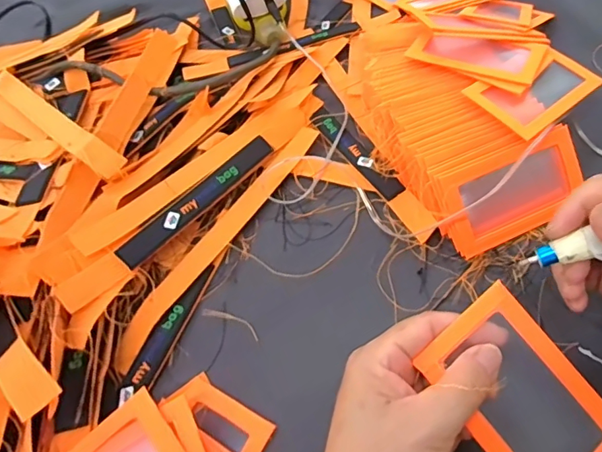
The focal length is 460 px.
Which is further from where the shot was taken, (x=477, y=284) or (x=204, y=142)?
(x=204, y=142)

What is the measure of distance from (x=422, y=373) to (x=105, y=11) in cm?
52.4

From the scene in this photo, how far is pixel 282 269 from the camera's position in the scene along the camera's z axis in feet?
1.181

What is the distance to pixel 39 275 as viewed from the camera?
34.4cm

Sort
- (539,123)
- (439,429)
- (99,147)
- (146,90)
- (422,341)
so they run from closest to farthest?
(439,429) < (422,341) < (539,123) < (99,147) < (146,90)

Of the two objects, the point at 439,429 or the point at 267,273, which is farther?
the point at 267,273

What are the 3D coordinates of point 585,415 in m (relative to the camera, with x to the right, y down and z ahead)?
(0.151, 0.100, 0.231)

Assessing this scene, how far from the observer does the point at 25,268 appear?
1.132 feet

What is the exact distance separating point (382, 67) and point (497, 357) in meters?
0.238

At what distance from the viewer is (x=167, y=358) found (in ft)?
1.144

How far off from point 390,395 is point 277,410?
0.337ft

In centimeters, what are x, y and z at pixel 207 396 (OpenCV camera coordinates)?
(-5.3, 10.5, 32.6)

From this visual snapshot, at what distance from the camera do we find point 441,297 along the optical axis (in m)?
0.314

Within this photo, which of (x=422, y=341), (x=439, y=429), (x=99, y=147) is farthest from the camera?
(x=99, y=147)

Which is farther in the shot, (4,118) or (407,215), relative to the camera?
(4,118)

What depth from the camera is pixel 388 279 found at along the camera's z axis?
1.091 ft

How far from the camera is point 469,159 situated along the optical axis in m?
0.306

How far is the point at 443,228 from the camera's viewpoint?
0.328 meters

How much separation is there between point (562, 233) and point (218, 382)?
9.19 inches

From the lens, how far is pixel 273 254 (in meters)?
0.367

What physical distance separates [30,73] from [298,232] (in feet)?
1.040

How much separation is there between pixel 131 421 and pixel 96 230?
13.5 centimetres

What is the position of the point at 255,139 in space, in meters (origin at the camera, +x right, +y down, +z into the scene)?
(-0.034, -0.074, 0.400)
